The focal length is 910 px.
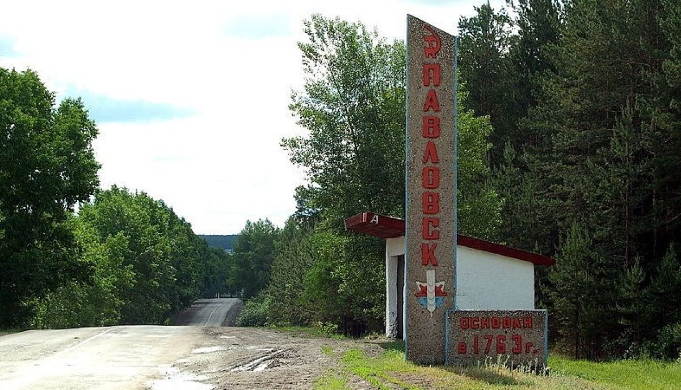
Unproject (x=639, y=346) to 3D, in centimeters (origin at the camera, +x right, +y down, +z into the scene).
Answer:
(1054, 533, 3200)

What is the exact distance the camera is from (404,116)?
3278 cm

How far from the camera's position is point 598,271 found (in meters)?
33.0

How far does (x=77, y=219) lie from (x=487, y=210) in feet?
123

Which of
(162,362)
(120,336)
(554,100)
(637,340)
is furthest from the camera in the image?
(554,100)

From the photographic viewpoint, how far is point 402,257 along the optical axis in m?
25.7

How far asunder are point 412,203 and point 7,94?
3065 cm

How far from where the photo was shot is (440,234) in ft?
60.4

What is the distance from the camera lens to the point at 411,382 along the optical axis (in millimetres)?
14836

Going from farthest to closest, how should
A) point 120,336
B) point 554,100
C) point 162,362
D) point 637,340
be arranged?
point 554,100, point 637,340, point 120,336, point 162,362

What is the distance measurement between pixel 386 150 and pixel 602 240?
31.8 feet

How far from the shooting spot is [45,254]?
142 feet

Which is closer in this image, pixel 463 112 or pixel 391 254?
pixel 391 254

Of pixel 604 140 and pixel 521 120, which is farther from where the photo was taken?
pixel 521 120

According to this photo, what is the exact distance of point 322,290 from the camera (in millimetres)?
42938

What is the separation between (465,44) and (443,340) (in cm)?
3674

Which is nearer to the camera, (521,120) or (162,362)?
(162,362)

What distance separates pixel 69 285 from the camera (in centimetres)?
5456

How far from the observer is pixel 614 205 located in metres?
34.6

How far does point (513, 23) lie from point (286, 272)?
28089mm

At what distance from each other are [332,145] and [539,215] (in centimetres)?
1137

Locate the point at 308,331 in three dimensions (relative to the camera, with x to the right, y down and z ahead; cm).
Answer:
(-128, 541, 3609)

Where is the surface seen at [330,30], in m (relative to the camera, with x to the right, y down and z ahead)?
(-0.39, -6.02, 33.38)
